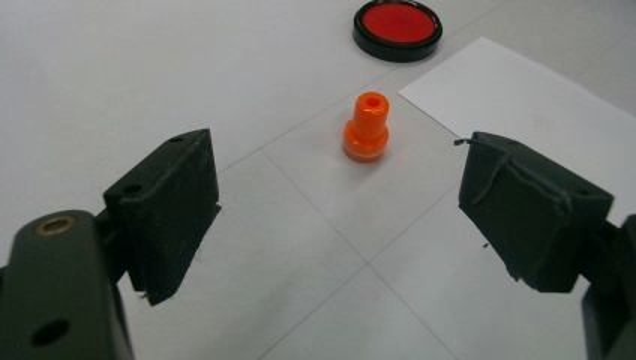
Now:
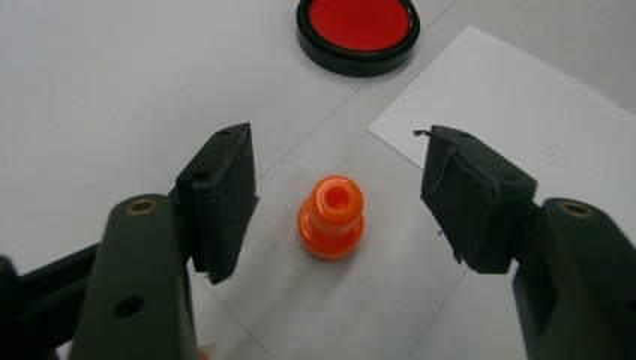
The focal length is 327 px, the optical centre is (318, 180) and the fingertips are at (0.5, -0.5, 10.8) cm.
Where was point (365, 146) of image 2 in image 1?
[395, 103]
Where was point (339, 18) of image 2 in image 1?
[384, 22]
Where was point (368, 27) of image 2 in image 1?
[404, 28]
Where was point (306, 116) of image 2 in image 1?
[354, 81]
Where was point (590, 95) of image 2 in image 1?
[574, 88]
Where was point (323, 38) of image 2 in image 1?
[370, 32]
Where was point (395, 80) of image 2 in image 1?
[421, 65]
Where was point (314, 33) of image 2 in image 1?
[364, 29]
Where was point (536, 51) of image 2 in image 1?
[534, 57]
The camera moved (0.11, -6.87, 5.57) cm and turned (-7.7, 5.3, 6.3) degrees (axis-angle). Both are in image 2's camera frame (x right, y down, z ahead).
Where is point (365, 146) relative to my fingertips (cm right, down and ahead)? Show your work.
Same point in image 1: (395, 103)
Lens distortion: small
Without the rotation = (395, 103) rotated by (7.7, -5.3, -6.3) degrees = (355, 50)
Parallax in y = 50 − 146 = -96 px
Pixels from centre = 50 − 180 = -130 px
Depth = (focal length × move down − pixels from centre × move ahead) / parallax = (327 × (-6.87) − (-130) × 5.57) / (-96) = (-2246.49 − (-724.1)) / (-96) = -1522.39 / (-96) = 15.9 cm
Right of the camera = (x − centre x) × depth / focal length = (365 − 318) × 15.9 / 327 = 2.3 cm
Down from the camera = (y − centre y) × depth / focal length = (146 − 180) × 15.9 / 327 = -1.7 cm
Offset = (right, down, depth) − fingertips = (2.3, -1.7, 15.9) − (0.5, -0.5, 10.8) = (1.8, -1.2, 5.1) cm
Between the fingers? no
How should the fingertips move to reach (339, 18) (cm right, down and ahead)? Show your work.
Same point in image 1: (384, 22)
Lens distortion: small
Without the rotation = (384, 22) rotated by (7.7, -5.3, -6.3) degrees = (336, -39)
Parallax in y = -39 − 18 = -57 px
Pixels from centre = -39 − 180 = -219 px
Depth = (focal length × move down − pixels from centre × move ahead) / parallax = (327 × (-6.87) − (-219) × 5.57) / (-57) = (-2246.49 − (-1219.83)) / (-57) = -1026.66 / (-57) = 18.0 cm
Right of the camera = (x − centre x) × depth / focal length = (339 − 318) × 18.0 / 327 = 1.2 cm
Down from the camera = (y − centre y) × depth / focal length = (18 − 180) × 18.0 / 327 = -8.9 cm
Offset = (right, down, depth) − fingertips = (1.2, -8.9, 18.0) − (0.5, -0.5, 10.8) = (0.7, -8.4, 7.2) cm
Between the fingers? no
